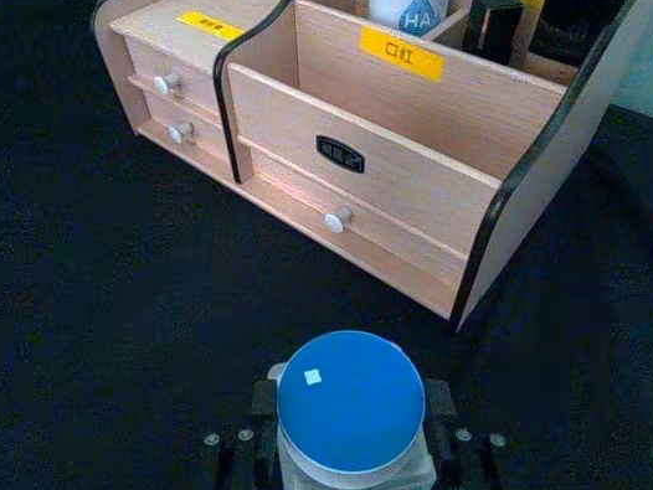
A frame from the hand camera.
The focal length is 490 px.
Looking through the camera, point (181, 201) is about 32 cm away.
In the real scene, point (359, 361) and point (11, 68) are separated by 45 cm, point to point.
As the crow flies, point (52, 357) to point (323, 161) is 17 cm.
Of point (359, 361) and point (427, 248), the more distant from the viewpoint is point (427, 248).
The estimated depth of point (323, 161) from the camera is 26 cm.
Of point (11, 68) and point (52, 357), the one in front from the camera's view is point (52, 357).
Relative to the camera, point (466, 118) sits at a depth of 25 cm.
